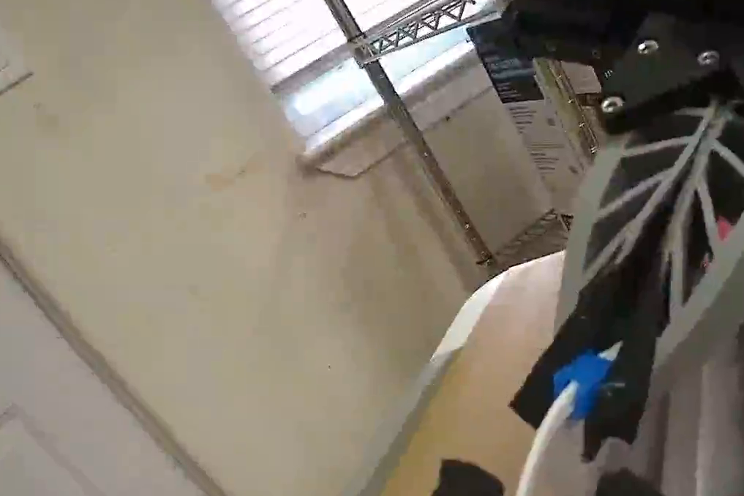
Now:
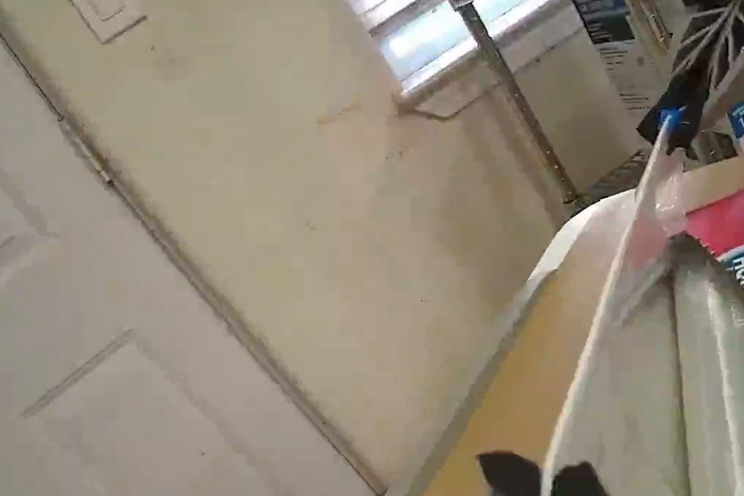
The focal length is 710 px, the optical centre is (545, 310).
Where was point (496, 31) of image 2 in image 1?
[403, 89]
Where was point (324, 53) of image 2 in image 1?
[221, 110]
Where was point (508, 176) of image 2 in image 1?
[417, 237]
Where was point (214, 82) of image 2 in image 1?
[103, 141]
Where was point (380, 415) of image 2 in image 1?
[284, 490]
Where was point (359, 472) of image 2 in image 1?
out of view
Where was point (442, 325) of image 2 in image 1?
[349, 392]
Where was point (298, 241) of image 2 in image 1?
[193, 307]
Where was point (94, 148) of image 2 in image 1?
out of view
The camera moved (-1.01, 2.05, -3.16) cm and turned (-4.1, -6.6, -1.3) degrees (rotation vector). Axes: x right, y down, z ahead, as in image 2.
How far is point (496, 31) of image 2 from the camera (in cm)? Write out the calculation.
Match in image 1: (403, 89)
Lens distortion: small
With the camera's turn undone = (403, 89) rotated by (4.1, 6.6, 1.3) degrees = (490, 34)
Disparity in x = 490 - 496 = -6 px, too small to triangulate
Depth: about 108.1 cm
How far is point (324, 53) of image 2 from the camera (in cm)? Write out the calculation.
Match in image 1: (221, 110)
Lens distortion: too large to triangulate
Depth: about 101.1 cm
